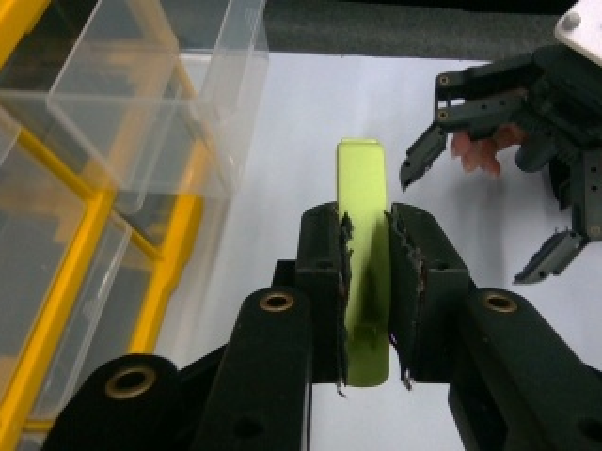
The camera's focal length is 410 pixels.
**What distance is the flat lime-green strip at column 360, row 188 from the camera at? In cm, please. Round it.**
Roughly 10 cm.

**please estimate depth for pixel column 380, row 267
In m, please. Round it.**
It's about 0.09 m away.

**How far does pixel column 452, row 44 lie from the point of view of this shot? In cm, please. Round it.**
It's roughly 123 cm from the lens.

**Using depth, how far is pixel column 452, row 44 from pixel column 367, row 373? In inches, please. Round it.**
54 in

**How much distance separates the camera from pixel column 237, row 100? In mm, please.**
218 mm from the camera.

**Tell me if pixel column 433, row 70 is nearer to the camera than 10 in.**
No.

